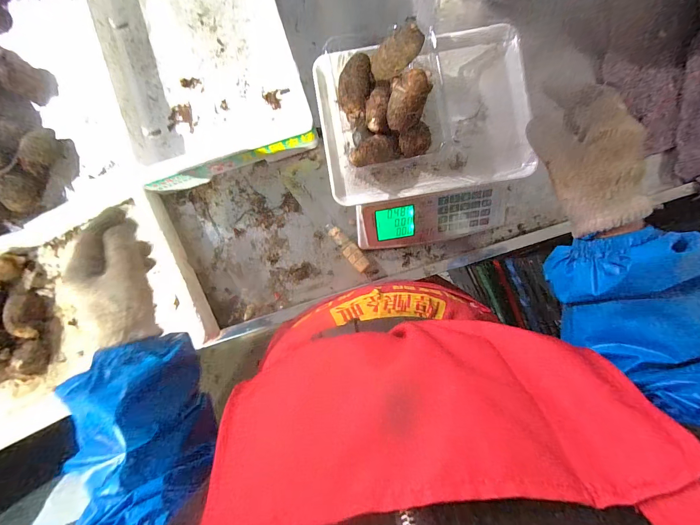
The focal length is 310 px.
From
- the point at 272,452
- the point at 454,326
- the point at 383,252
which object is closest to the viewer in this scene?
the point at 272,452

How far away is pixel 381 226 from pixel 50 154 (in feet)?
1.833

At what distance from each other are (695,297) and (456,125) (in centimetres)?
31.0

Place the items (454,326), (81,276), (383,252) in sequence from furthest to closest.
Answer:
(383,252) → (81,276) → (454,326)

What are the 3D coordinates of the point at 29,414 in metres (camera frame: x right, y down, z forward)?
(-0.516, 0.245, 0.503)

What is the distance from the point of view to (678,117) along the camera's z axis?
18.56 inches

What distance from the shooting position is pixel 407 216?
1.535 ft

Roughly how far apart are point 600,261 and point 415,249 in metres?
0.270

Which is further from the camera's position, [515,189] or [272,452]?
[515,189]

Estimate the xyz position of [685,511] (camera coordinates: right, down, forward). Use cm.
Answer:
(13.5, 10.1, 12.6)

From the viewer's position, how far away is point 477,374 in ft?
0.651

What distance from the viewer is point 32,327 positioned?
489 millimetres

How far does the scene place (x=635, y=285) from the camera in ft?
0.840

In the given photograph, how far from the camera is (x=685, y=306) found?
24.3 cm

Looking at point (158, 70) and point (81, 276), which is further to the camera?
point (158, 70)

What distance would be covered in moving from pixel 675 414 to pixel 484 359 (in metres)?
0.168

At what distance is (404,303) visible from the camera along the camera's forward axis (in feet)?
1.136

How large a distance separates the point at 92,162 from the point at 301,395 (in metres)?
0.583

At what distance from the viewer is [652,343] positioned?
252 millimetres

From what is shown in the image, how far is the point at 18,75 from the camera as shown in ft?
1.583

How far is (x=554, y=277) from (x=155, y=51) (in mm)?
656

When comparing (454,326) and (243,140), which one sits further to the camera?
(243,140)

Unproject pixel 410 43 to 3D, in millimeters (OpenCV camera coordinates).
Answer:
(70, -254, 362)
